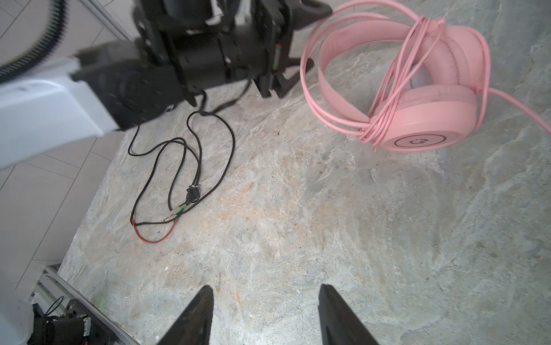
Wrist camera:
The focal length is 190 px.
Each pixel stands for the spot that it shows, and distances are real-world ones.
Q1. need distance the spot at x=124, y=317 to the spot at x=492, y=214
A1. 63.3 cm

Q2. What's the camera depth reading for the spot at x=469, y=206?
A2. 24.0 cm

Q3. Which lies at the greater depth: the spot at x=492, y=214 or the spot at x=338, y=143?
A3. the spot at x=338, y=143

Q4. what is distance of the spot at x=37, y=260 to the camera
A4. 57.0 cm

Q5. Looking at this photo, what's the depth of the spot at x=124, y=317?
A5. 40.4 cm

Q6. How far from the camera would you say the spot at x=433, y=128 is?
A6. 18.1 cm

